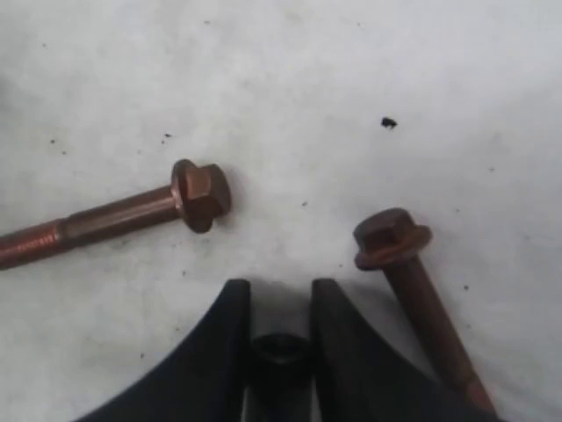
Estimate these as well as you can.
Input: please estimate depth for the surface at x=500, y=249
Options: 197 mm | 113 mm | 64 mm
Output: 113 mm
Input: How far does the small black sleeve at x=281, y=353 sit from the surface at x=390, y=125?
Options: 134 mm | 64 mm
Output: 64 mm
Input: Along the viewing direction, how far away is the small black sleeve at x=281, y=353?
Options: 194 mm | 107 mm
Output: 107 mm
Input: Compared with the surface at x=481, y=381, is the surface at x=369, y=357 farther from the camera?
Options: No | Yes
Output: No
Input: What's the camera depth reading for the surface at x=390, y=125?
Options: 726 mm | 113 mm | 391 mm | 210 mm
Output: 113 mm
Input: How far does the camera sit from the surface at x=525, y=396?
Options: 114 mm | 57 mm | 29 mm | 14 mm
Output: 114 mm
